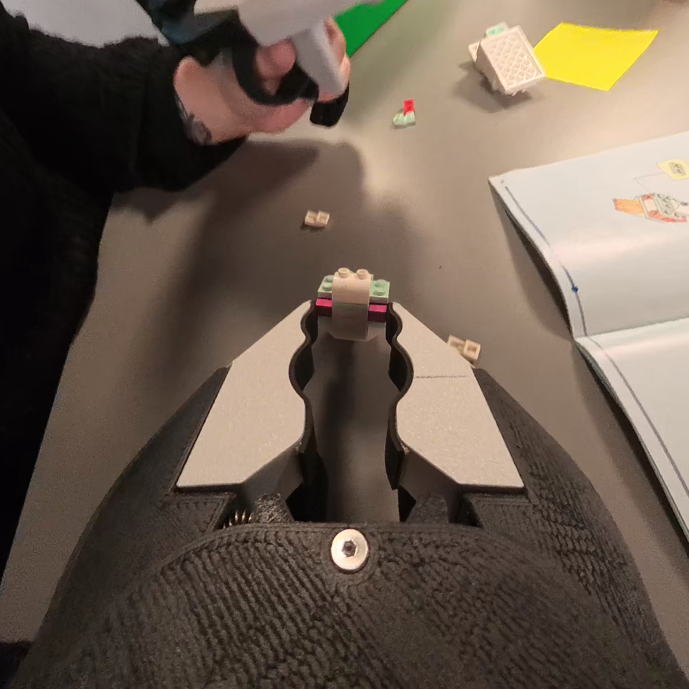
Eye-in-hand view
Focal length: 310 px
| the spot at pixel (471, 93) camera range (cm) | 25 |
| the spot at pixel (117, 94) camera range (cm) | 23 |
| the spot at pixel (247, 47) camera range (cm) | 14 |
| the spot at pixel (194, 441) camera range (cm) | 7 |
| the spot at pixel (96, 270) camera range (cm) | 24 |
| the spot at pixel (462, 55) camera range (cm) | 27 |
